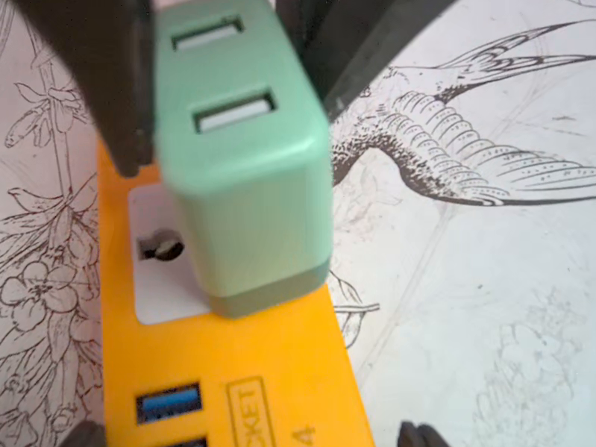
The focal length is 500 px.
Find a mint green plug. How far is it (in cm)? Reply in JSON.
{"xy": [243, 127], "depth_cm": 7.6}
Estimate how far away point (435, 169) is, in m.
0.162
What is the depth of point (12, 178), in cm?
16.2
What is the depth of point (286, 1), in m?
0.092
